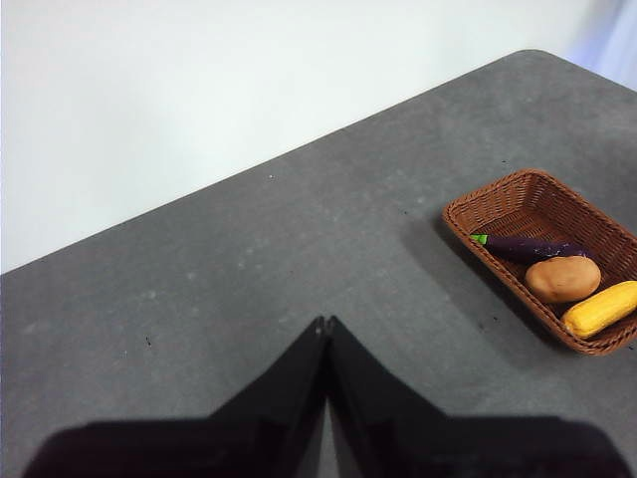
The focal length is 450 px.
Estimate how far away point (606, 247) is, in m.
0.653
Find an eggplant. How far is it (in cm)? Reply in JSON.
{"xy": [516, 249], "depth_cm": 66.5}
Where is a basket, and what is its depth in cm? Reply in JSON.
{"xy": [528, 203], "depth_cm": 76.0}
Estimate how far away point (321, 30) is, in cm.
79.3
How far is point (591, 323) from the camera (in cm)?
55.0
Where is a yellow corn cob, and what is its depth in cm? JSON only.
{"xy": [611, 304], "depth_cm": 56.0}
